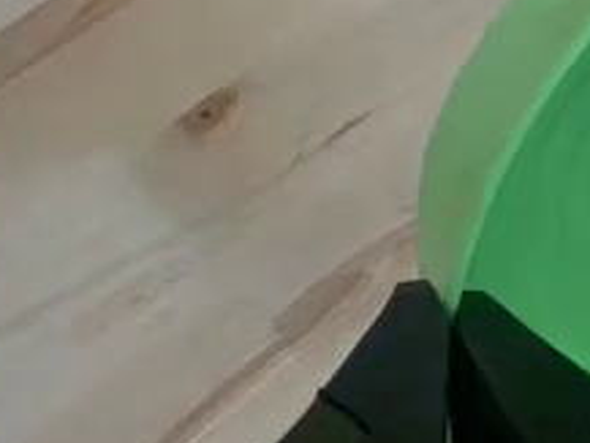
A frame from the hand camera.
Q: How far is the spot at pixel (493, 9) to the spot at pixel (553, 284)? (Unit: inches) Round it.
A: approx. 6 in
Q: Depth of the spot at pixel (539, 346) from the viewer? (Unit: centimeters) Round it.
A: approx. 9 cm
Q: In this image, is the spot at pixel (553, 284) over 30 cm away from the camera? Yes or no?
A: no
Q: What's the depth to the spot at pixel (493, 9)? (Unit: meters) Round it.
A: approx. 0.26 m
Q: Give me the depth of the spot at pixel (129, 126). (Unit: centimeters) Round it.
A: approx. 24 cm
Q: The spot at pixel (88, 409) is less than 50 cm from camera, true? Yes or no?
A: yes
